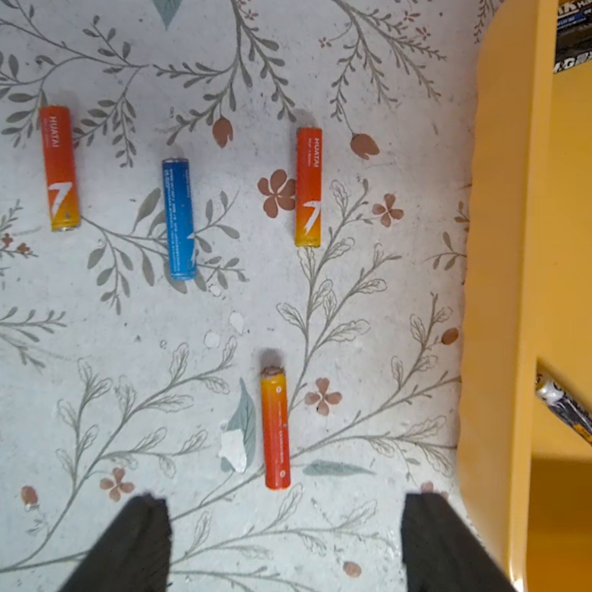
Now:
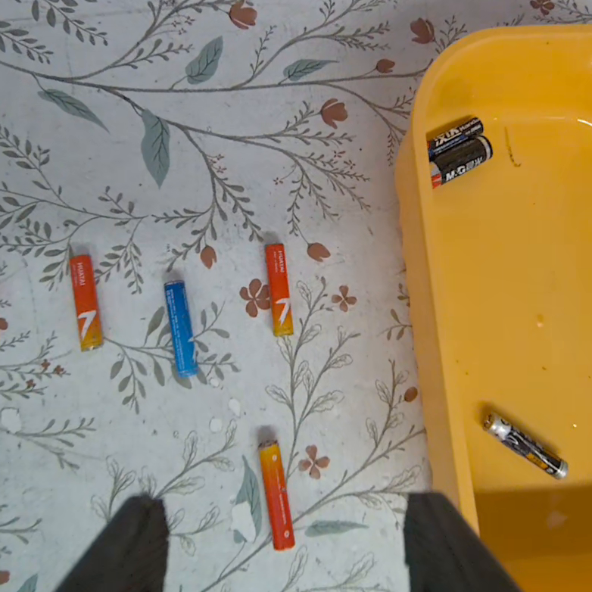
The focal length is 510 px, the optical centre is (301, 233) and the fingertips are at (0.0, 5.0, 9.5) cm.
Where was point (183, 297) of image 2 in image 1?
[185, 181]
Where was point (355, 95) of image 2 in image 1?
out of view
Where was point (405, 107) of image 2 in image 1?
out of view
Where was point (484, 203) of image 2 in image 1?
[589, 111]
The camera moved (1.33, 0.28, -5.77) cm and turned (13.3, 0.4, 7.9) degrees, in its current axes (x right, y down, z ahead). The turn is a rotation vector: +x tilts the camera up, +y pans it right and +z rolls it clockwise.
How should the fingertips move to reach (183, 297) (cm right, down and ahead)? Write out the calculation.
Same point in image 1: (185, 181)
Lens distortion: small, but non-square pixels can throw off triangulation
Estimated depth ≈ 24.4 cm
Right of the camera ≈ -5.6 cm
Down from the camera ≈ 2.9 cm
From the fingertips = (right, down, depth) - fingertips = (-5.6, 2.9, 24.4) - (0.0, 5.0, 9.5) = (-5.6, -2.1, 14.9) cm
Between the fingers? no
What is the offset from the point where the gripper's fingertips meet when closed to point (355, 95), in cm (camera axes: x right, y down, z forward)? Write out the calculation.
Same point in image 1: out of view, so can't triangulate
Estimated depth ≈ 28.3 cm
Right of the camera ≈ 3.0 cm
Down from the camera ≈ -7.2 cm
From the fingertips = (right, down, depth) - fingertips = (3.0, -7.2, 28.3) - (0.0, 5.0, 9.5) = (3.0, -12.2, 18.8) cm
Between the fingers? no
